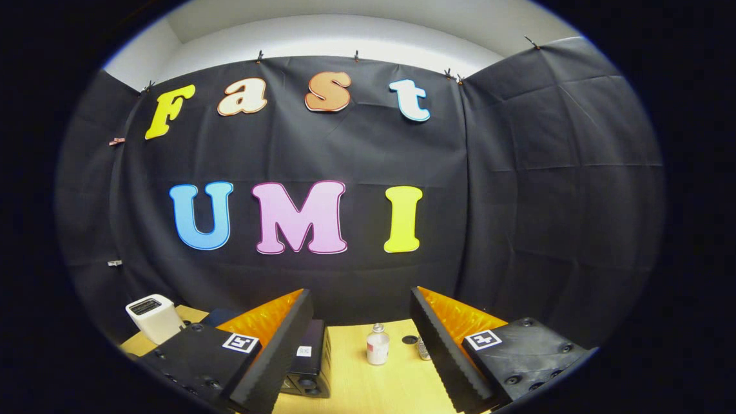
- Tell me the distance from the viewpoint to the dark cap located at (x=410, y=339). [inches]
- Somewhere near 21.6 in.
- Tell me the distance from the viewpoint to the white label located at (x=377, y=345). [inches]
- Somewhere near 16.1 in.
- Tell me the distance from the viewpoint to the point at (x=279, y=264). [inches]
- Somewhere near 27.9 in.
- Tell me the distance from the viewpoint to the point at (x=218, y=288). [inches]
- Somewhere near 25.4 in.
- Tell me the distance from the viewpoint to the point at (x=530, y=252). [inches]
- Somewhere near 23.7 in.
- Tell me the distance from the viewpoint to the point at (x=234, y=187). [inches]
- Somewhere near 25.7 in.
